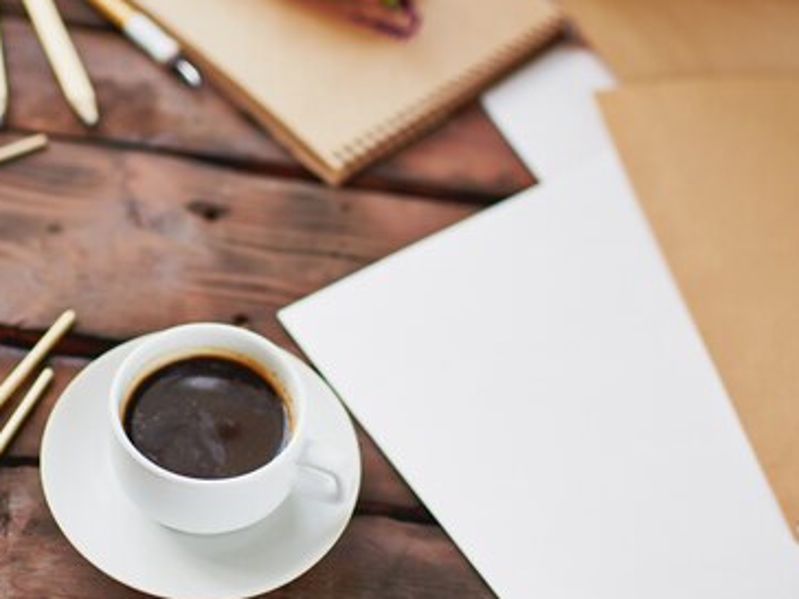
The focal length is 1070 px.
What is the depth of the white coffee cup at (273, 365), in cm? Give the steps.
Edge pixels: (117, 478), (341, 478)
Actual span ≈ 11.8 cm
Span in pixels = 341 − 117 = 224 px
Distance from the camera = focal length × actual span / span in pixels = 1070 × 11.8 / 224 = 56.4 cm
